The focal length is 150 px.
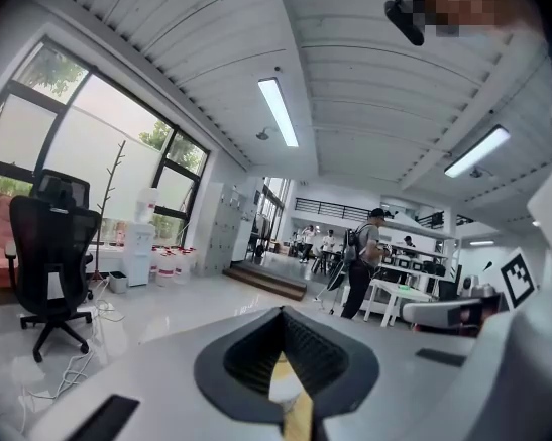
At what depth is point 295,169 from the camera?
3752 millimetres

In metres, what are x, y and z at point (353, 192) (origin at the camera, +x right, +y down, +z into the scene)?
(2.638, -0.993, 4.842)

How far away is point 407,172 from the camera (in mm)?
2423

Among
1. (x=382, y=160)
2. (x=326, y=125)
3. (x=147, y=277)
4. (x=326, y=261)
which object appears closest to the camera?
(x=147, y=277)

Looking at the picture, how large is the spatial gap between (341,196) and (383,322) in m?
4.18

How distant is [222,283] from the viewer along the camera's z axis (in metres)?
2.65

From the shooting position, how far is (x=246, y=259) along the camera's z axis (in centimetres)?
434.3

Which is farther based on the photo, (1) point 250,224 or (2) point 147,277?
(1) point 250,224

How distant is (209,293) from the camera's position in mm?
2098

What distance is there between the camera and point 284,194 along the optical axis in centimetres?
540.0

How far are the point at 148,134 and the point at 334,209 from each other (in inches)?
202.66

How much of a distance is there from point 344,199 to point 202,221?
436.6 centimetres

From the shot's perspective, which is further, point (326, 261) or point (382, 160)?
point (326, 261)

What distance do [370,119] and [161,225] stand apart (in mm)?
3843

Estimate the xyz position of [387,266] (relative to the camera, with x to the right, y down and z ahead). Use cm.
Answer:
(209.2, 84.7, 240.1)

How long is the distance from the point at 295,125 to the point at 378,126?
48.40 inches

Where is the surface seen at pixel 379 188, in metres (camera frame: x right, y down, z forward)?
(2.378, -0.776, 3.084)

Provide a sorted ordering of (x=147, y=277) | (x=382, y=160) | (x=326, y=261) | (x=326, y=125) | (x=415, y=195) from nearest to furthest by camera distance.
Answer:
(x=147, y=277) → (x=326, y=125) → (x=382, y=160) → (x=415, y=195) → (x=326, y=261)

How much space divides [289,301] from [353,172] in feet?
10.13

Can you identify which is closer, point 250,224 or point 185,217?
point 185,217

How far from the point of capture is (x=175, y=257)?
199.2cm

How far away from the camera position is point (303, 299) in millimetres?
2736

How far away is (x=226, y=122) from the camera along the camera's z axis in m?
2.55
